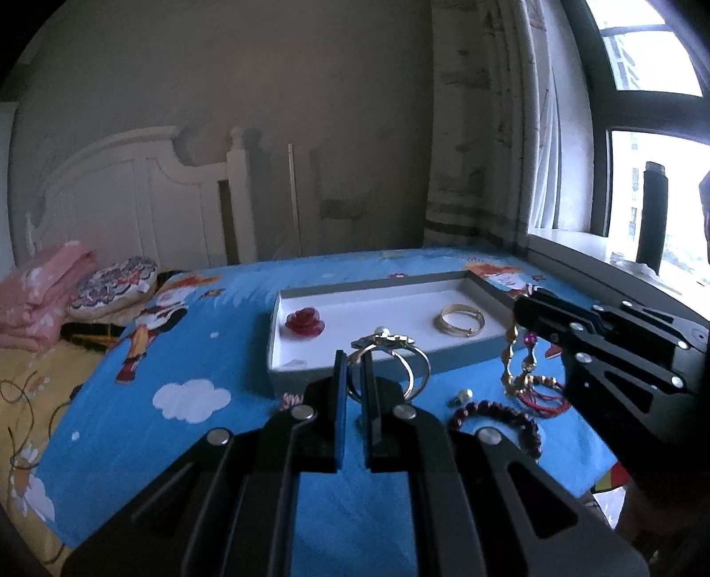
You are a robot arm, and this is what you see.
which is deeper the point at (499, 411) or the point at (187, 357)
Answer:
point at (187, 357)
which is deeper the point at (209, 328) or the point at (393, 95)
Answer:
point at (393, 95)
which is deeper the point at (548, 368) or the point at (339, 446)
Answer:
point at (548, 368)
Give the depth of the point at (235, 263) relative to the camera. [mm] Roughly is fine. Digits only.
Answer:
1020
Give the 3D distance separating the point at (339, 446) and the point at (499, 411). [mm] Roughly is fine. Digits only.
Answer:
177
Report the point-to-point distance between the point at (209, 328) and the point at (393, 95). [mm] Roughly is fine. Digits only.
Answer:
1057
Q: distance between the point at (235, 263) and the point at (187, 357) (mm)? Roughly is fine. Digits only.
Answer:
817
